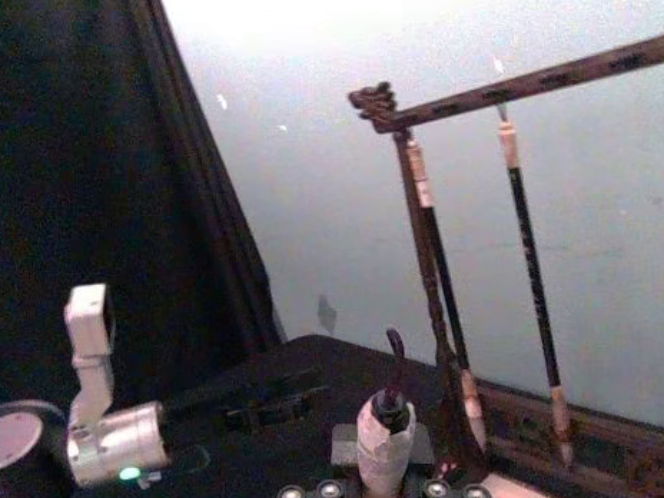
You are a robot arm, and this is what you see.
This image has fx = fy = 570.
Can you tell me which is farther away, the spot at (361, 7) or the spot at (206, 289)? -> spot at (206, 289)
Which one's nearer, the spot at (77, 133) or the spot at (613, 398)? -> spot at (613, 398)
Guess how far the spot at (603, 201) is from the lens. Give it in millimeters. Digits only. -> 491
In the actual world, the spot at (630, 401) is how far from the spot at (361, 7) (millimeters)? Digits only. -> 516
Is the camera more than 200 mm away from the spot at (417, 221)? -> yes
